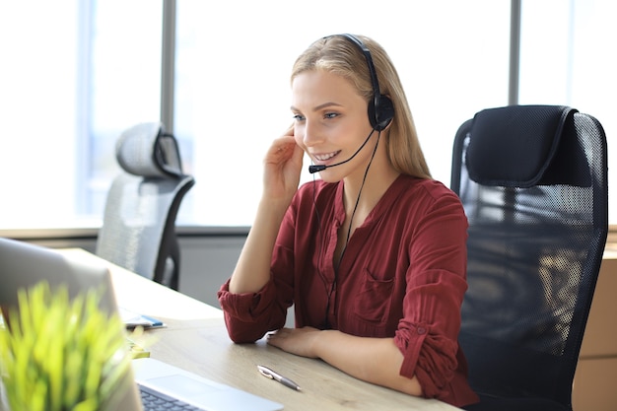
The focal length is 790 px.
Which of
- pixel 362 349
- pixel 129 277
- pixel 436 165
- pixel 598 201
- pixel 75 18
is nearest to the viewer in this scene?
pixel 362 349

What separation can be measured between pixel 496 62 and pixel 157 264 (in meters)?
2.46

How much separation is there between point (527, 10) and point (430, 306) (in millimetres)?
3221

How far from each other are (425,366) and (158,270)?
1.29m

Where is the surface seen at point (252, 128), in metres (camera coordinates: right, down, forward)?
(-0.25, -0.35, 3.59)

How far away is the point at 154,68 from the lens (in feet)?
11.1

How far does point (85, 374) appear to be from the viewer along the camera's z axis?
52 centimetres

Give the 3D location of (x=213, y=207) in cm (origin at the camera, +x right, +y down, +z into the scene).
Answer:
(-43, 1, 355)

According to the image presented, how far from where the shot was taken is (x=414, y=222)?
148cm

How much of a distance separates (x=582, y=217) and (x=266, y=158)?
65cm

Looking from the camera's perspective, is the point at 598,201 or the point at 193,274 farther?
the point at 193,274

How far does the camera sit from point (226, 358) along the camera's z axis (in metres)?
1.38

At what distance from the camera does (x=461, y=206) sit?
4.91 feet

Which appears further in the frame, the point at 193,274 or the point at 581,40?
the point at 581,40

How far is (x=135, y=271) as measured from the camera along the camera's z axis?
8.21 feet

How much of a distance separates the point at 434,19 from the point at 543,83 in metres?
0.70

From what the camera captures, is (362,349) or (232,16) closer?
(362,349)

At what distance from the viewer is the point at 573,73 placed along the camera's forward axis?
13.6ft

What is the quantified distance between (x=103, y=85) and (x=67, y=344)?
292cm

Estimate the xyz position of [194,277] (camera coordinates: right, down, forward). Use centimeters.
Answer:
(-49, 31, 340)

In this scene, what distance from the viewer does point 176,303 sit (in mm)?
1872

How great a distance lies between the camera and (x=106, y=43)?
3.28 meters

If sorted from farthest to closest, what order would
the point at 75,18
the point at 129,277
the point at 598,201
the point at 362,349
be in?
the point at 75,18 > the point at 129,277 > the point at 598,201 > the point at 362,349
